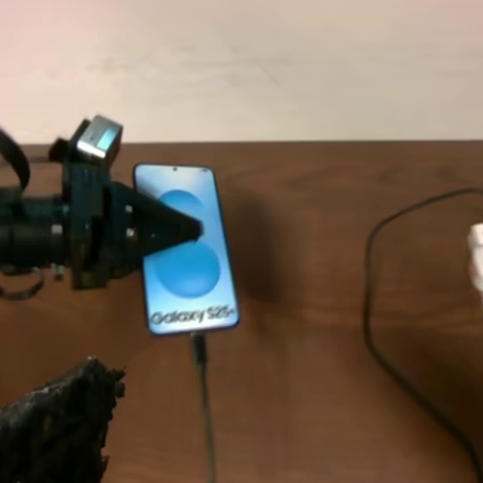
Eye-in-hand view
How much space is there between your fingertips and the phone, in inches? Answer in a sentence. Answer: Distance is 10.4 in.
